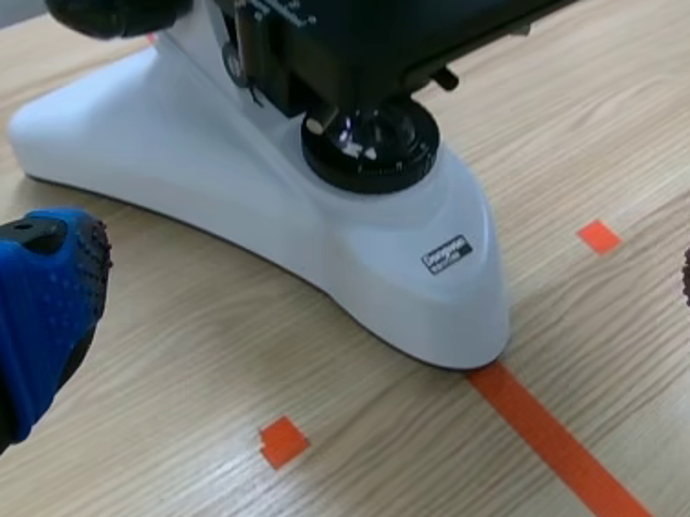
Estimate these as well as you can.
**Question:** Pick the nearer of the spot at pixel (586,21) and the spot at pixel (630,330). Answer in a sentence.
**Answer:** Of the two, the spot at pixel (586,21) and the spot at pixel (630,330), the one nearest the camera is the spot at pixel (630,330).

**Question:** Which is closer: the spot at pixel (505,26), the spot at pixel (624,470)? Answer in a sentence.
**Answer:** Comparing how far the spot at pixel (505,26) and the spot at pixel (624,470) are from the camera, the nearer is the spot at pixel (505,26).

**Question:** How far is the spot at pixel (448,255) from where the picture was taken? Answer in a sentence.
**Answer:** The depth of the spot at pixel (448,255) is 13.0 inches.

